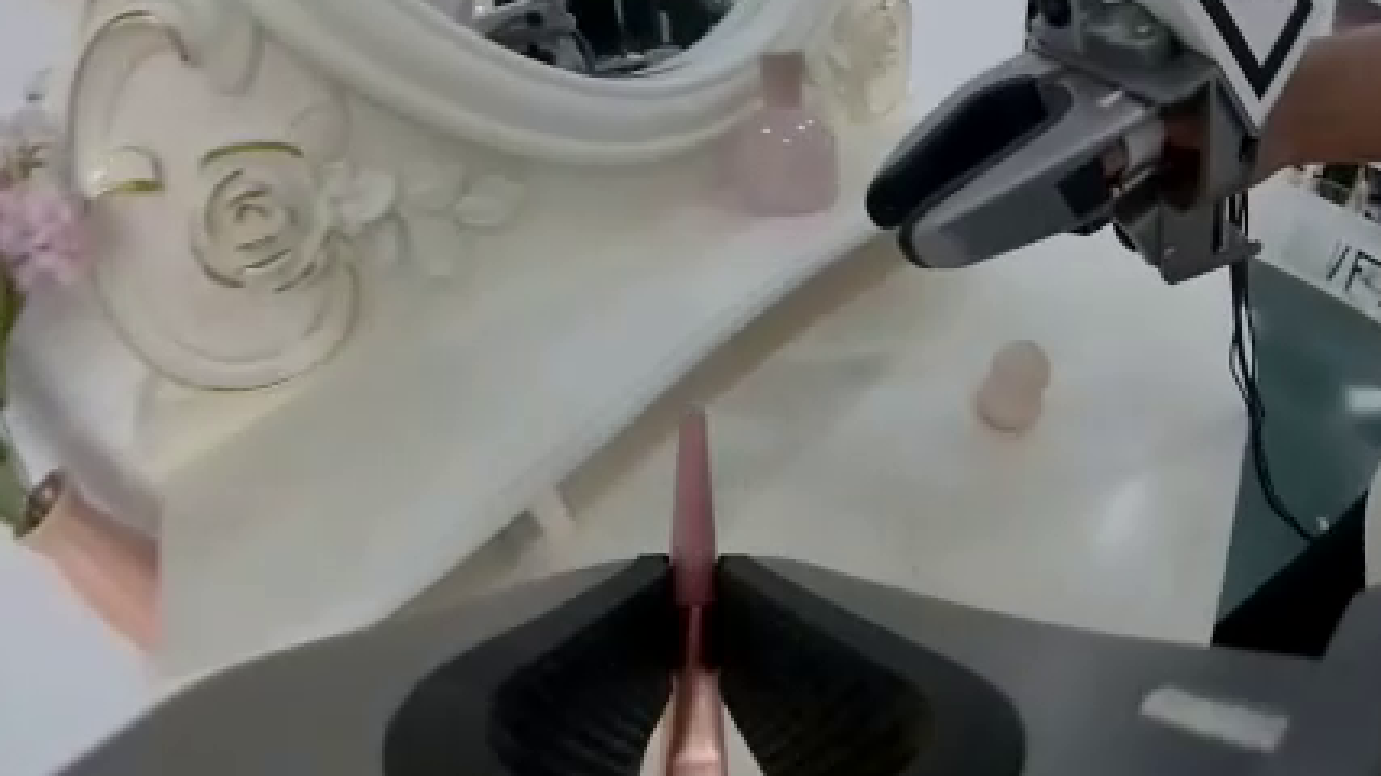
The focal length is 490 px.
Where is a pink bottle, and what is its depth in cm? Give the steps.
Location: (784, 147)
Opposite edges: (781, 53), (781, 215)
Size in pixels = 215 − 53 = 162 px
Actual size ≈ 10.8 cm
Distance = focal length × actual size / size in pixels = 490 × 10.8 / 162 = 32.7 cm
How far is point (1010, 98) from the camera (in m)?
0.183
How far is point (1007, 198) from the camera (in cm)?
14.8
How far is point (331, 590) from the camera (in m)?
0.140
